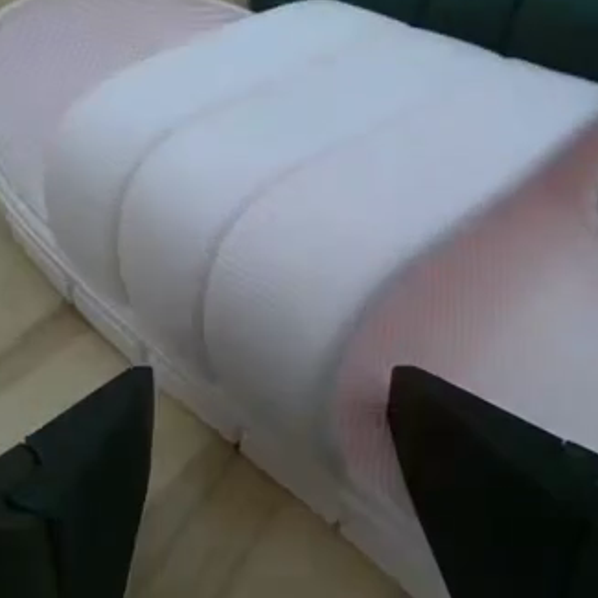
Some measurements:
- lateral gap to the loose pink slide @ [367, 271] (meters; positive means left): -0.011
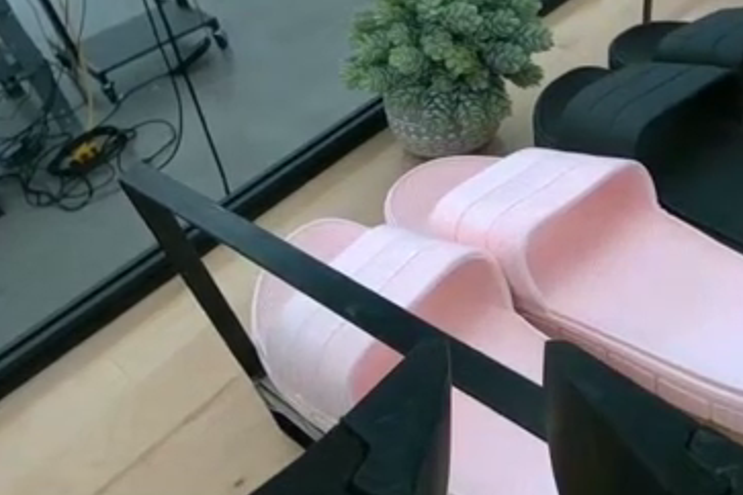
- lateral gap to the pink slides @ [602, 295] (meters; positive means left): -0.063
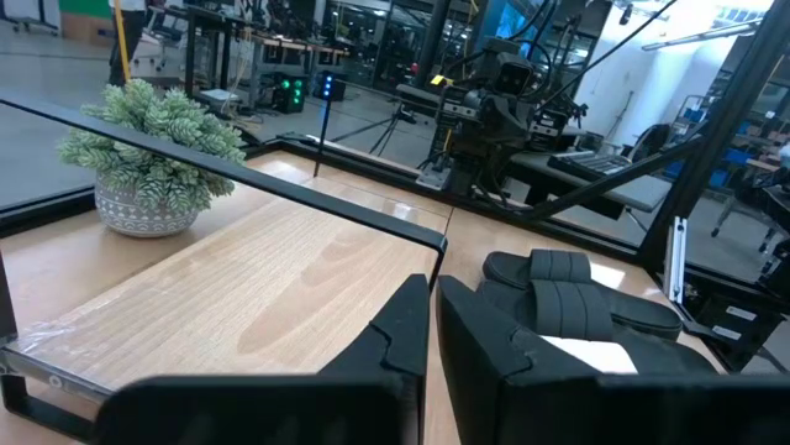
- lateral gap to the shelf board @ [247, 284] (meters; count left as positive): 0.127
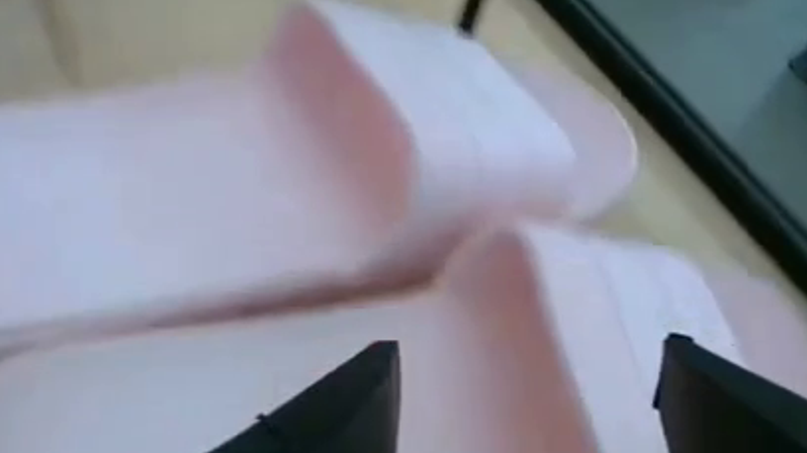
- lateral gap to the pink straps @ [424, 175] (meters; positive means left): 0.022
